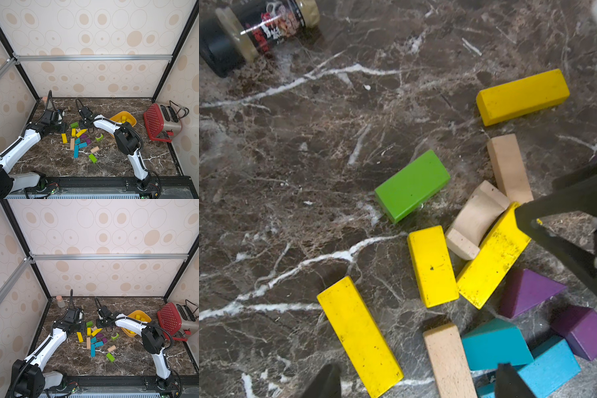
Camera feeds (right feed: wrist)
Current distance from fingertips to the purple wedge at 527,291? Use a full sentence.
The straight-line distance between the gripper tips and the purple wedge at 527,291 is 16.1 cm.
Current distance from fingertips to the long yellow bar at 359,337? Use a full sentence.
The straight-line distance between the gripper tips and the long yellow bar at 359,337 is 14.0 cm.
